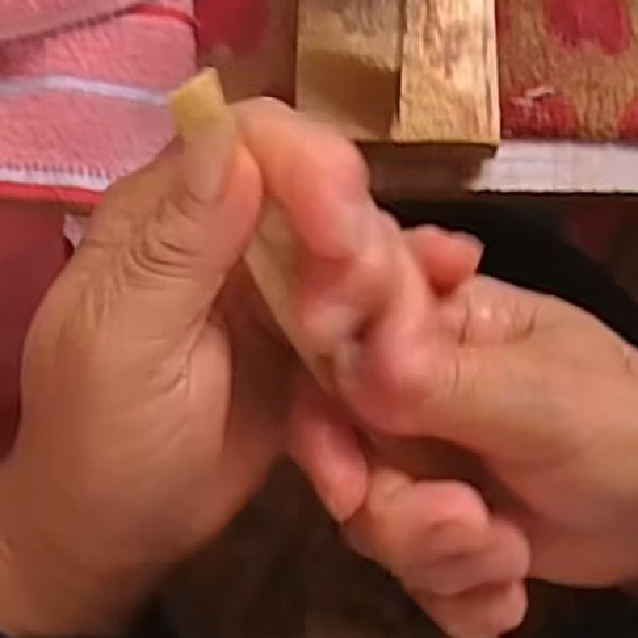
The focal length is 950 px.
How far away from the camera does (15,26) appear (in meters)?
0.33

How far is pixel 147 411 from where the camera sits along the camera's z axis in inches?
7.89

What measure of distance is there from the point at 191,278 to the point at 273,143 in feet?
0.11

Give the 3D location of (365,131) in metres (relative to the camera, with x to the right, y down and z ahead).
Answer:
(0.016, -0.064, 0.320)

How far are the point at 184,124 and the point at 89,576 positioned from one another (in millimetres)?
105

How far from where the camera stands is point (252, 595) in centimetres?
57.6

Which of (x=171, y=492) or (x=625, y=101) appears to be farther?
(x=625, y=101)

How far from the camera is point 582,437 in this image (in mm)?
224

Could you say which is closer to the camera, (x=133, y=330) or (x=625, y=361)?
(x=133, y=330)

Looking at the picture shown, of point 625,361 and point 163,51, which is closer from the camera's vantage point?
point 625,361

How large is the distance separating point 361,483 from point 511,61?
18.8 centimetres

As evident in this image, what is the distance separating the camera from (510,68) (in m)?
0.34

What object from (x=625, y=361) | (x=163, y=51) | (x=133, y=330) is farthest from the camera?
(x=163, y=51)

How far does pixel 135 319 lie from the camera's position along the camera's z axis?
19.5 cm

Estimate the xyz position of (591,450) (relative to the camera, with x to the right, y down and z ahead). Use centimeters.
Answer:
(6.3, 3.0, 22.5)

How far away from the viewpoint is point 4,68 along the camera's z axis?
0.34 meters

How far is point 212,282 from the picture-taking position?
0.20 m

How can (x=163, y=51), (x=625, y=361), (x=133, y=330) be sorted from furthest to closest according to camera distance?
(x=163, y=51), (x=625, y=361), (x=133, y=330)

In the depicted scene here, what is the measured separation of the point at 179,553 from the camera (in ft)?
0.81

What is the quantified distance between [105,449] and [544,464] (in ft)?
0.32

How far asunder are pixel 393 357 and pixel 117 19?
0.638 ft

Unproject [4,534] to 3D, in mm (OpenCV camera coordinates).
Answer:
(-71, 48, 226)

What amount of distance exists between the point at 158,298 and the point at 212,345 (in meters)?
0.02
